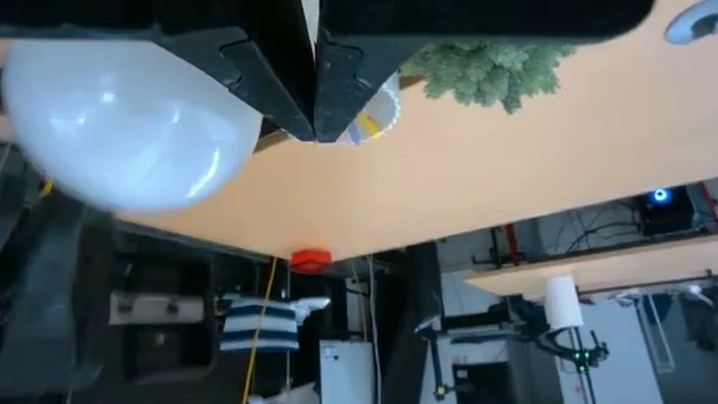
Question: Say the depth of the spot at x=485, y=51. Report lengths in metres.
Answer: 0.32

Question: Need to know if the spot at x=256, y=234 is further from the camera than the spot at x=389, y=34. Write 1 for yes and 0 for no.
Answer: 1

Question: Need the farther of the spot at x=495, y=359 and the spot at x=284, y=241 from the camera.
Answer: spot at x=495, y=359

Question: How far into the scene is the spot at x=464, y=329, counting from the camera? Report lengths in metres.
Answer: 3.00

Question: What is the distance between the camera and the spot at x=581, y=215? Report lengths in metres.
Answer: 3.05

